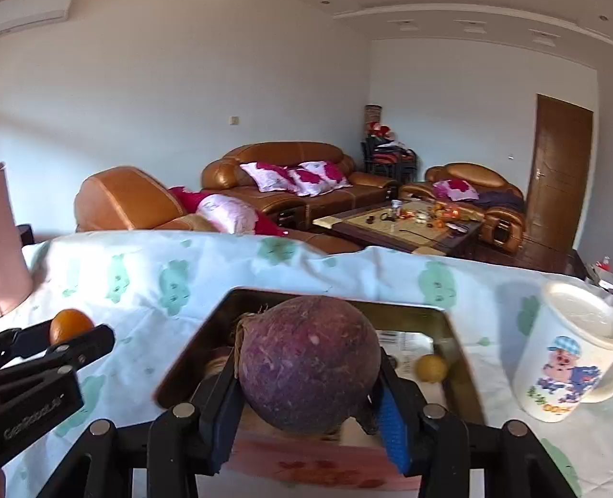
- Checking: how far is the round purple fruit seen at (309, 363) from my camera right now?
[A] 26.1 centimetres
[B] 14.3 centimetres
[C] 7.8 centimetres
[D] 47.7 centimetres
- C
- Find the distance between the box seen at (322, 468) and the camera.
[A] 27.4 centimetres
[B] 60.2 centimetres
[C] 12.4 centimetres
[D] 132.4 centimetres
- C
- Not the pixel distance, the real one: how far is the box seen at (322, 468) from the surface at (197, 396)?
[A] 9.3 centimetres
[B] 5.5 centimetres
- A
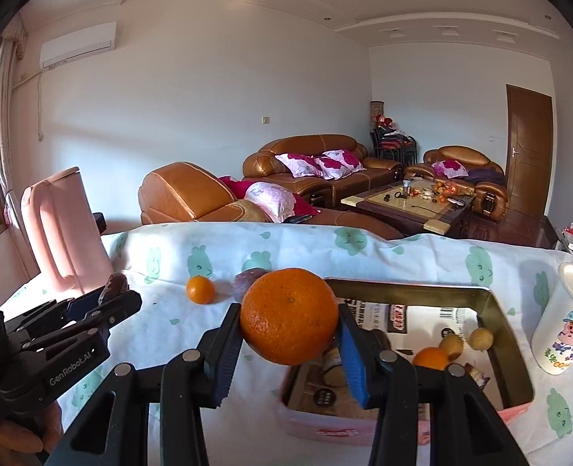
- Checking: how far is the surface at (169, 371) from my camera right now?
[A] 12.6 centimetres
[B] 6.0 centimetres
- B
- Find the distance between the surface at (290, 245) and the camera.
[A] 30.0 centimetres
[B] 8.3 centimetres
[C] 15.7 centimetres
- A
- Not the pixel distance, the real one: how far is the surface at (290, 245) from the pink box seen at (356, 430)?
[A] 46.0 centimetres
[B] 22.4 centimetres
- B
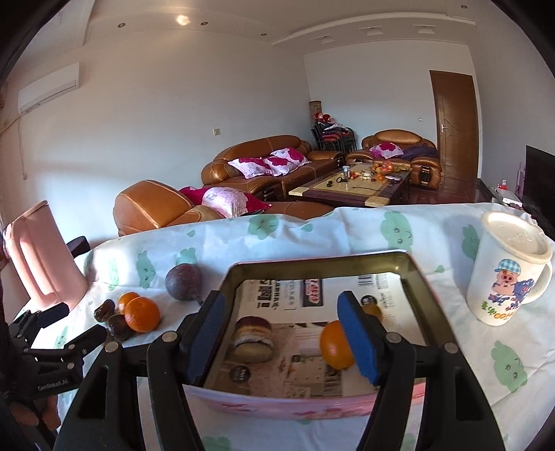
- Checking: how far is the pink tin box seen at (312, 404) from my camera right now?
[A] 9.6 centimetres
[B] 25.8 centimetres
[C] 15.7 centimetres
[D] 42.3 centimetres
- A
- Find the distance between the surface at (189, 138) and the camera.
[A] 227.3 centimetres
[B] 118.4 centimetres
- A
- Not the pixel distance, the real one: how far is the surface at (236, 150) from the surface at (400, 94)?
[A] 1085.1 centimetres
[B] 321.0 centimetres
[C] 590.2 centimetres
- B
